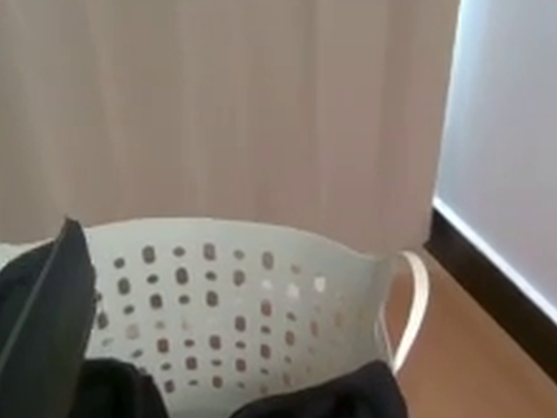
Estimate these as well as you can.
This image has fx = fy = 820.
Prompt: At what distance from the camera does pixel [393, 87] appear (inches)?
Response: Its depth is about 48.0 in.

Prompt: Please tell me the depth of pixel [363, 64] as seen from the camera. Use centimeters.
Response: That's 117.8 cm.

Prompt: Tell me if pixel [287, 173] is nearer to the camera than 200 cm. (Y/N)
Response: Y

